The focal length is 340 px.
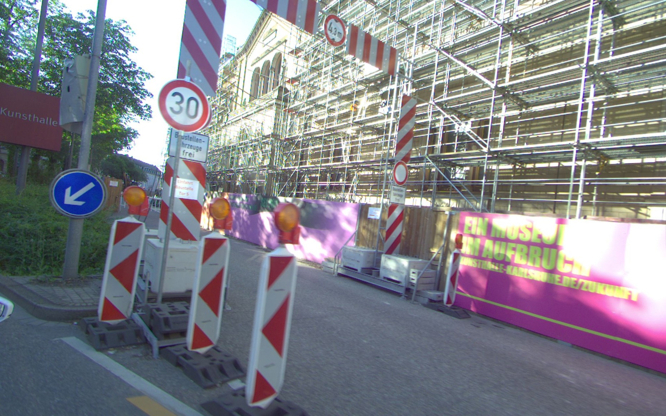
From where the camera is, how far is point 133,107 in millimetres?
17946

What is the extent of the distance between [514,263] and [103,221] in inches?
371

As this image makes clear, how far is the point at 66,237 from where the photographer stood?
20.2 ft

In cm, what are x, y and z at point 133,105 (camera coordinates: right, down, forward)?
(-1278, -684, 2176)

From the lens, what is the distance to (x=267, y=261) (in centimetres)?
1008

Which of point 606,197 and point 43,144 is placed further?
point 606,197

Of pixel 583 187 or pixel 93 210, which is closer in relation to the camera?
pixel 93 210

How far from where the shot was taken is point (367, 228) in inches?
384

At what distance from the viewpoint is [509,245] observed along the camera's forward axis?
21.6 ft

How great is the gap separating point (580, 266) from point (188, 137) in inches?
250

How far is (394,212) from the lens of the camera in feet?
27.9

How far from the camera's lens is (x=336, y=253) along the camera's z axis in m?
10.5

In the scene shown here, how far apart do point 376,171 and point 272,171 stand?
23.2 ft

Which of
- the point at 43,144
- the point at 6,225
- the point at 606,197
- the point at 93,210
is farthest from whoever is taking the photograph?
the point at 606,197

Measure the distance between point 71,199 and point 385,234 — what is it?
19.9ft

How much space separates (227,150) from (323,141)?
13.1 metres

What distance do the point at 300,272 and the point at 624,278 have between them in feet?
21.1

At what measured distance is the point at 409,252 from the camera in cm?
858

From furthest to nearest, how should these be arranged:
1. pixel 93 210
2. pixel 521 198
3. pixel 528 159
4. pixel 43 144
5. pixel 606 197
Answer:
pixel 521 198 > pixel 528 159 > pixel 606 197 > pixel 43 144 > pixel 93 210

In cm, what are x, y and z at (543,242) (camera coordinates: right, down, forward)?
(371, 44, 609)

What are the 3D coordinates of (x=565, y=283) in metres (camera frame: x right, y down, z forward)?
(3.87, 1.07, 5.74)

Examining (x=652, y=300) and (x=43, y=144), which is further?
(x=43, y=144)

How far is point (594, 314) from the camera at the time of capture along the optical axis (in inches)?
212
